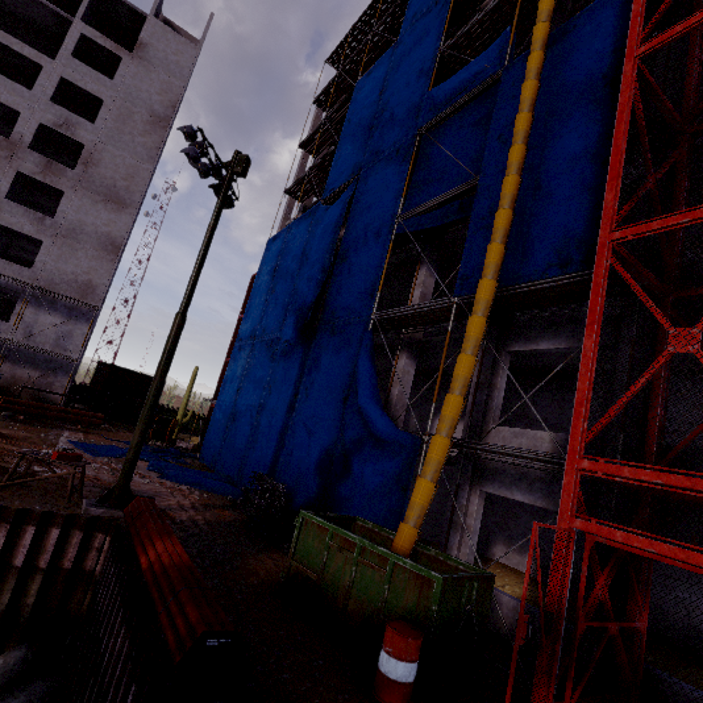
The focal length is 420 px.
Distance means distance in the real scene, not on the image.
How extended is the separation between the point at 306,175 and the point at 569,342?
75.8 ft

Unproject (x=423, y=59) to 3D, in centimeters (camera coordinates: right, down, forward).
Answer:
(314, -1284, 1891)

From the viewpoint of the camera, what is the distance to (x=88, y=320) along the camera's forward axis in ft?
101

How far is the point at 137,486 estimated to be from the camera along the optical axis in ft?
49.2

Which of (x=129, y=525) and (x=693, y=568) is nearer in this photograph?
(x=693, y=568)

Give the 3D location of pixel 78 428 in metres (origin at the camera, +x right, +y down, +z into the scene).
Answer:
(-18.03, 5.10, 27.28)

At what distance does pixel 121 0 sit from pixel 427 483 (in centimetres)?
4381

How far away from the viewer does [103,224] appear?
31603mm

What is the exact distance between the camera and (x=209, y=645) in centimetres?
478

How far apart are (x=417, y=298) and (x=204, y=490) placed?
1179cm

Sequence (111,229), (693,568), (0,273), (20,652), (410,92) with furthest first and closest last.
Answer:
(111,229) > (0,273) > (410,92) > (20,652) > (693,568)

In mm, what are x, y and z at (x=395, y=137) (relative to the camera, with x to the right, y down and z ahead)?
(1905, -9313, 18609)

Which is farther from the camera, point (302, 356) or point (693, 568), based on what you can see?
point (302, 356)

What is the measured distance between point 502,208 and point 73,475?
13271 mm

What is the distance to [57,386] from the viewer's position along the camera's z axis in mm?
29441

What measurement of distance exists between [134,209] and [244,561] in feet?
103

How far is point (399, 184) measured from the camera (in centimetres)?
1688

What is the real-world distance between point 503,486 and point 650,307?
6.07m

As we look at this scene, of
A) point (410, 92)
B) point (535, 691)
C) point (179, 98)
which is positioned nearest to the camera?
point (535, 691)

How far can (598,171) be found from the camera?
31.4 ft

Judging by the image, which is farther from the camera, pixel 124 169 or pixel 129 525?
pixel 124 169

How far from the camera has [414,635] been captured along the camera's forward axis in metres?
6.05

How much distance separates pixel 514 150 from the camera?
11.2 metres
